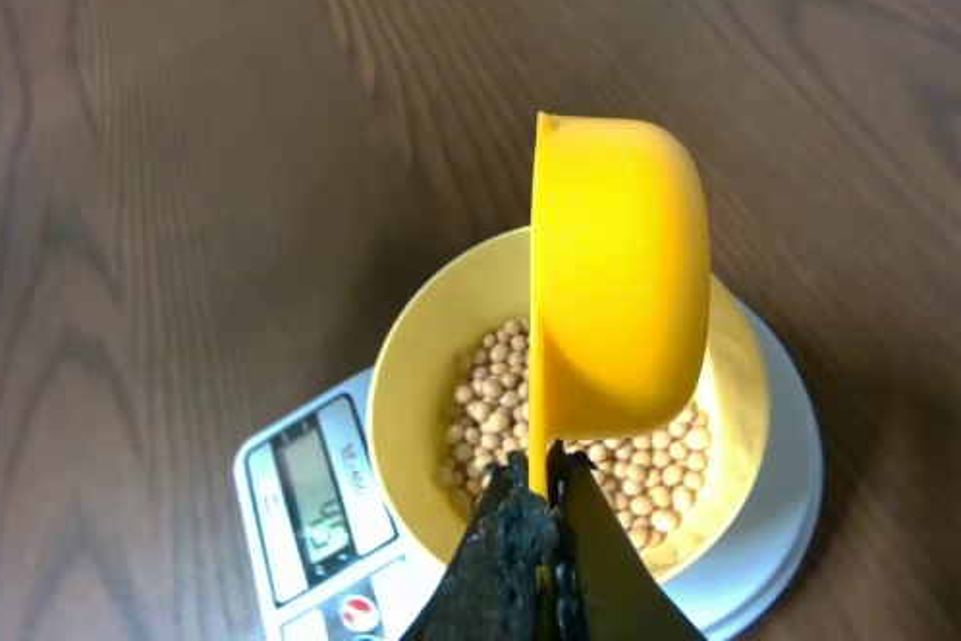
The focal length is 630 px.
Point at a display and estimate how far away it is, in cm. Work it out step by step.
Location: (321, 512)
Edge pixels: (300, 437), (329, 555)
Size in pixels = √((329 − 300)² + (555 − 437)²) = 122 px
Actual size ≈ 5.0 cm
Depth = focal length × actual size / size in pixels = 630 × 5.0 / 122 = 25.8 cm
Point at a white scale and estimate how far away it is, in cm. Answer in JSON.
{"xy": [346, 576], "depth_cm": 23.3}
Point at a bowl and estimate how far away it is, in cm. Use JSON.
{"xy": [475, 294], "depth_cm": 22.5}
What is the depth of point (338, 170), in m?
0.372
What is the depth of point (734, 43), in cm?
36.3
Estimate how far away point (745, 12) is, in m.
0.374
